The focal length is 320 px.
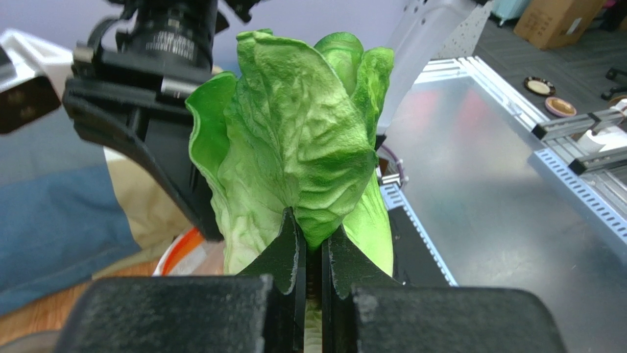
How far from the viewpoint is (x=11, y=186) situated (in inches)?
13.37

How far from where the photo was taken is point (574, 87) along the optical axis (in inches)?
93.00

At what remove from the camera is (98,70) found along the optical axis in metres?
0.184

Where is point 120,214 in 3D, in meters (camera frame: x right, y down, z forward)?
(-0.247, 0.044, 0.396)

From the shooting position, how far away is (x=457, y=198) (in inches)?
22.69

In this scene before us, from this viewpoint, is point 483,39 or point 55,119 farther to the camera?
point 483,39

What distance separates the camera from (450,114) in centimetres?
73.3

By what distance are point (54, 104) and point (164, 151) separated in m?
0.090

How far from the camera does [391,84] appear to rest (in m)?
0.403

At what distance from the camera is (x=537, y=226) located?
0.551 metres

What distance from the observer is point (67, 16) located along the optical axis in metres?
0.530

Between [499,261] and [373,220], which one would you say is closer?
[373,220]

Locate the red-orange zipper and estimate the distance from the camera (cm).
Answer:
(183, 246), 19.8 cm

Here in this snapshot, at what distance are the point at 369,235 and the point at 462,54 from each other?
2851 millimetres

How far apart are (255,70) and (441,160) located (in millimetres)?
593

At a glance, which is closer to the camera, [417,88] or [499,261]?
[499,261]

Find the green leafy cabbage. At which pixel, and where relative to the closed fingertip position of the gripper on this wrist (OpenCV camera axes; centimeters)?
(294,147), offset (-0.7, -2.9, -5.1)

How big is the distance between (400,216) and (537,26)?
3.091 meters

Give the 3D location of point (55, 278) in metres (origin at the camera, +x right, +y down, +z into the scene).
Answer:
(-0.315, 0.119, 0.378)
